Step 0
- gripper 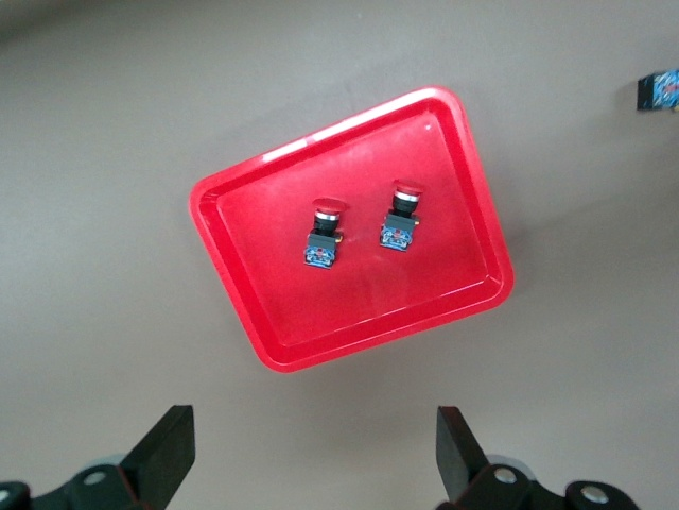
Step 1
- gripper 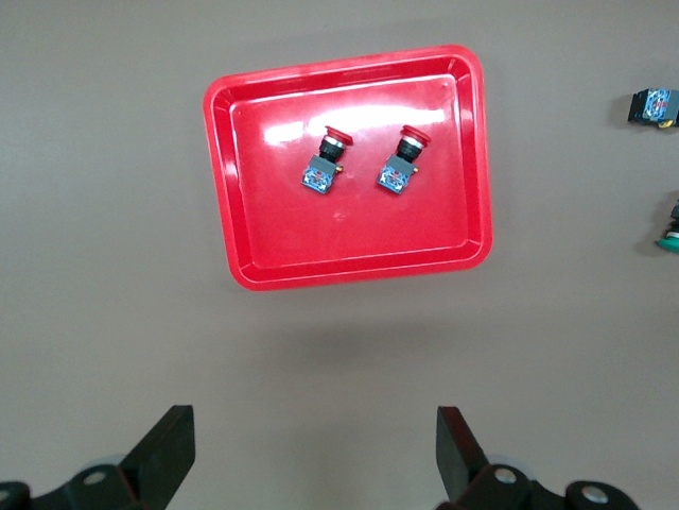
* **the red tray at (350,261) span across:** 33 cm.
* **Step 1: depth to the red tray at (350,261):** 54 cm.
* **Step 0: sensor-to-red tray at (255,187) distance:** 50 cm.
